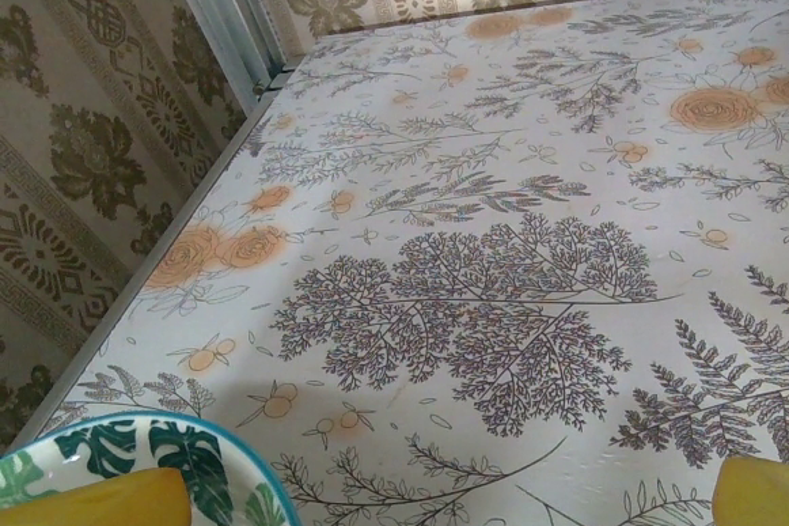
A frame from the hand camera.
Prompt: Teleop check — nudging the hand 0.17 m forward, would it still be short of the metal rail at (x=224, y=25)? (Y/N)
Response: Y

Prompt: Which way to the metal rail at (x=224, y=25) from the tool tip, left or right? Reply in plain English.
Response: Compared with the jaws, the metal rail at (x=224, y=25) is off to the left.

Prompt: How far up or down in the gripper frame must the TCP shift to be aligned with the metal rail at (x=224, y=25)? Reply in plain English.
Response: Looking through the wrist camera, the vertical separation between the gripper's forward line and the metal rail at (x=224, y=25) is 0.084 m up.

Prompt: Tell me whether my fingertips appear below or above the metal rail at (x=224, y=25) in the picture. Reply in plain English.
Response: The fingertips appear below the metal rail at (x=224, y=25) in the picture.

